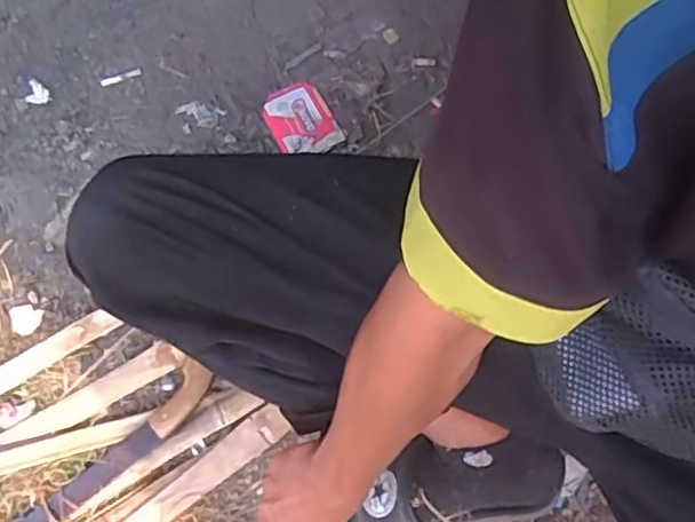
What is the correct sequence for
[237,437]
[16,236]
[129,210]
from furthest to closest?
1. [16,236]
2. [237,437]
3. [129,210]

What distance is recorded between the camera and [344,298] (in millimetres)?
450

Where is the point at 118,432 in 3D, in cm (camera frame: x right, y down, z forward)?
(-24.8, 18.5, 73.5)

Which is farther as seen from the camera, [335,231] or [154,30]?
[154,30]

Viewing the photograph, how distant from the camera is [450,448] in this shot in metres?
0.59

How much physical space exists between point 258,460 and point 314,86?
1.496 ft

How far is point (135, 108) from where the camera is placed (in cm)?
87.1

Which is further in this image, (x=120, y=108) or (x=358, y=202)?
(x=120, y=108)

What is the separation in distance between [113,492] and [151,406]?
95mm

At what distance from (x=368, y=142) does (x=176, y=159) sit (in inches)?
15.85

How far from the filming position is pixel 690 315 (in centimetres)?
32.0

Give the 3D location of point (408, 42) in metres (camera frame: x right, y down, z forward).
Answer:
(0.079, -0.280, 0.873)

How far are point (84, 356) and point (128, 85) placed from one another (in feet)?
1.17

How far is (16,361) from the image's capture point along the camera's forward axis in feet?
2.51

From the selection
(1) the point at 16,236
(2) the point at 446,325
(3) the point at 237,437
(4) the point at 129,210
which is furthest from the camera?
(1) the point at 16,236

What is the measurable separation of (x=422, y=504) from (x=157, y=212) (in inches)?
14.45

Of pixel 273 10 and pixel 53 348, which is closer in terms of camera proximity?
pixel 53 348

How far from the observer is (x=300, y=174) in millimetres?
457

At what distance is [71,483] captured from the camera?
0.71m

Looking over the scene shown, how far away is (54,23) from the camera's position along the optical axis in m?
0.94

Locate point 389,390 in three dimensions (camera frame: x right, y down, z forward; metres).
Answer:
(0.024, 0.076, 0.397)

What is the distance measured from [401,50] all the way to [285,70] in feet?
0.50

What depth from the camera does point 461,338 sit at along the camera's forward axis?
1.232ft
